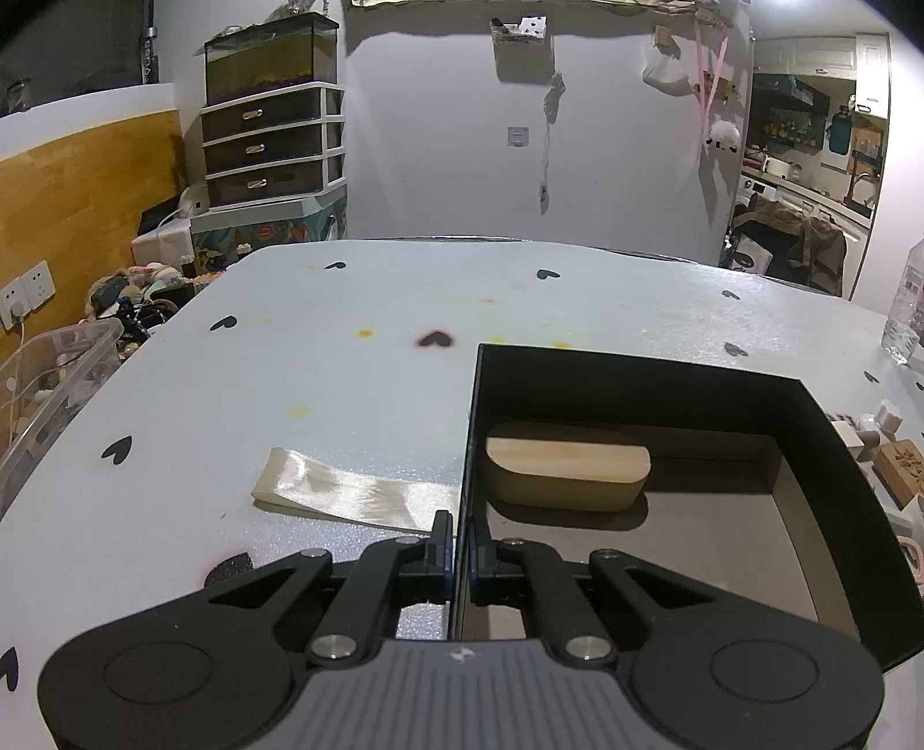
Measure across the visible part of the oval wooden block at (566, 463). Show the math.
Real size ≈ 4.4 cm
Opposite edges: (563, 508), (570, 426)
Size in pixels = sqrt((570 - 563)^2 + (508 - 426)^2) = 82 px
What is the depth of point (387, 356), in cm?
32.9
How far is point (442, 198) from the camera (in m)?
1.08
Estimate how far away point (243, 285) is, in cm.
45.2
